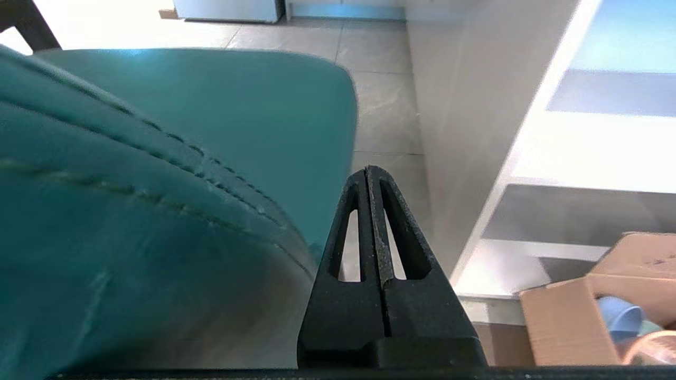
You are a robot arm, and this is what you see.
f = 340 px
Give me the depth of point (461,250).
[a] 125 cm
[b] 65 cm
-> [b]
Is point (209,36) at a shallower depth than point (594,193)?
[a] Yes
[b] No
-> [b]
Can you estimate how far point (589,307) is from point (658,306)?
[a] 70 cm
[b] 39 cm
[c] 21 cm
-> [c]
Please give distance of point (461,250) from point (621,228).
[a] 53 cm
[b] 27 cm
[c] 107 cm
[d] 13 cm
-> [a]
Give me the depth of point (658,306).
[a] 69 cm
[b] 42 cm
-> [a]
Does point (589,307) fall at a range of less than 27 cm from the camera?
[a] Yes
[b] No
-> [b]
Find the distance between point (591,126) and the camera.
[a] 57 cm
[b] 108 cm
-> [a]
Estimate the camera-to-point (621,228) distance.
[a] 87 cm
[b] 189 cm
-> [a]
